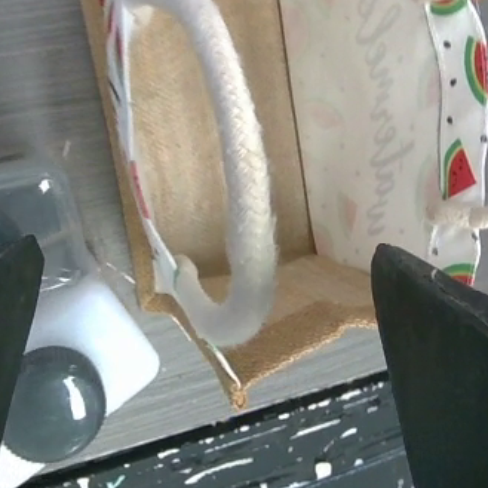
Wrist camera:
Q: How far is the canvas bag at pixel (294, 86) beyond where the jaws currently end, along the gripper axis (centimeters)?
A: 21.9 cm
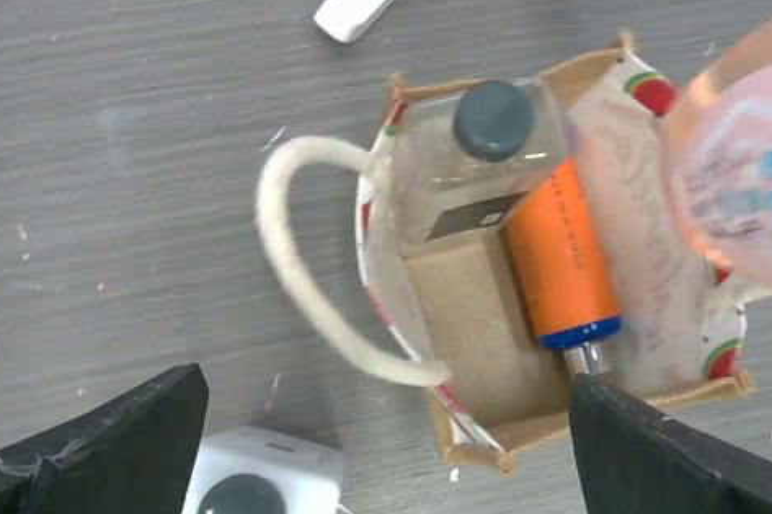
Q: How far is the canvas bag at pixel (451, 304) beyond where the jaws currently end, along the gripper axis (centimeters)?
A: 20.9 cm
